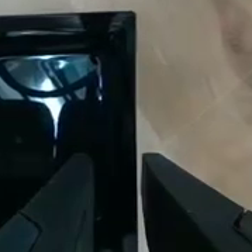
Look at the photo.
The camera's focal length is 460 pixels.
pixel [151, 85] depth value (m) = 0.12
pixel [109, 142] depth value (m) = 0.11
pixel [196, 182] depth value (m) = 0.09
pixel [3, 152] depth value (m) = 0.12
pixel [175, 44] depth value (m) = 0.12
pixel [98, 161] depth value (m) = 0.11
